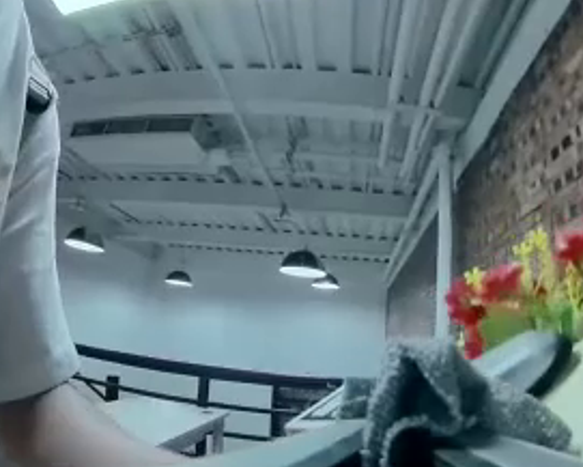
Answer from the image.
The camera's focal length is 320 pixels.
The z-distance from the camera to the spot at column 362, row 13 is 67.6 inches.
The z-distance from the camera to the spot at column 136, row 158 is 122.3 inches.
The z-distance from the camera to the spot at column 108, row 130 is 113.5 inches.
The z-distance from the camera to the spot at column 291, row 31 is 77.2 inches.
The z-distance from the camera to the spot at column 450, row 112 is 74.6 inches.
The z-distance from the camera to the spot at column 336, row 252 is 181.4 inches.
